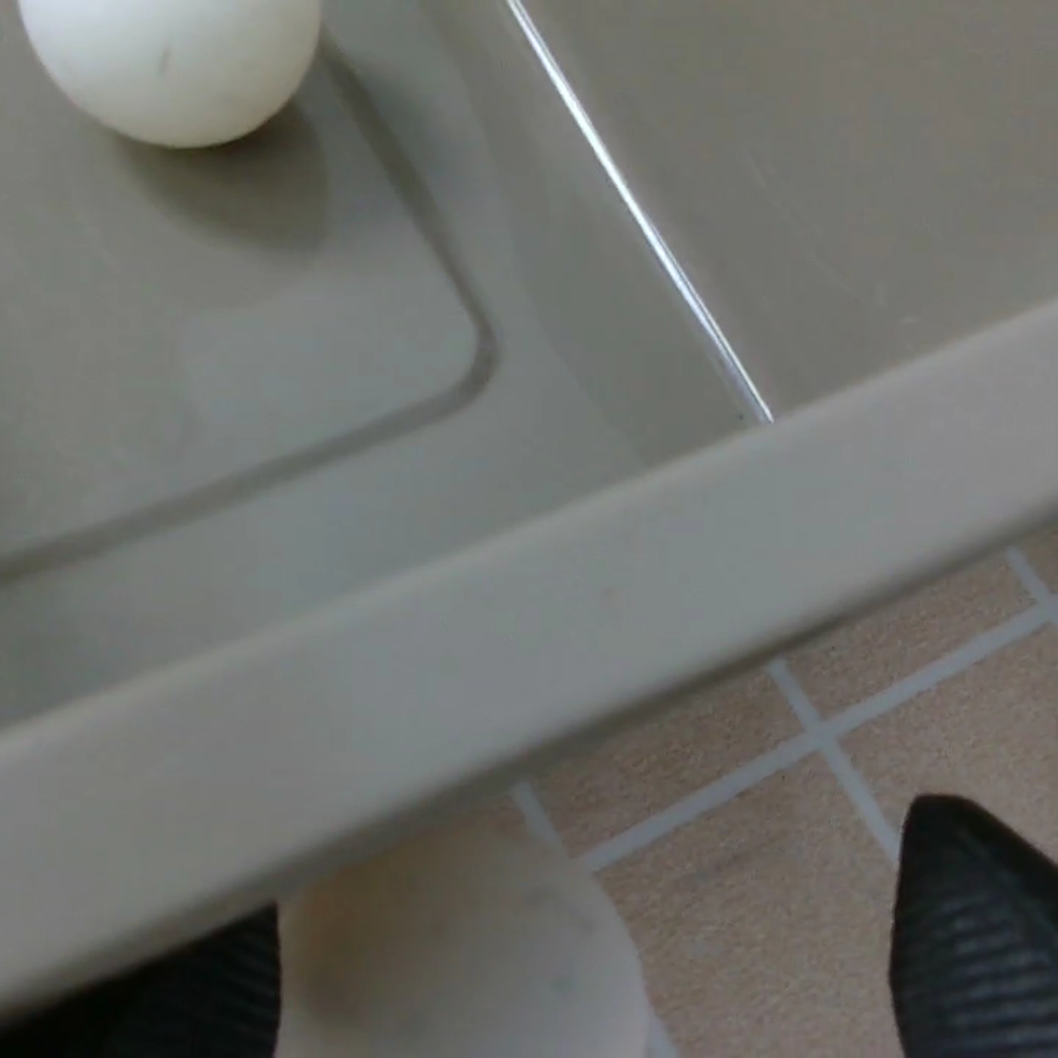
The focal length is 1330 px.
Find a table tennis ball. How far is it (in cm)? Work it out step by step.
Location: (181, 71)
Endpoints: (49, 73), (304, 73)
Size in pixels = 304 - 49 = 255 px
Physical size ≈ 3.4 cm
Depth = focal length * physical size / size in pixels = 1330 * 3.4 / 255 = 17.7 cm
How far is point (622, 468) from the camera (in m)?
0.184
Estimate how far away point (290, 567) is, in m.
0.171
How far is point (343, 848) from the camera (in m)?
0.072
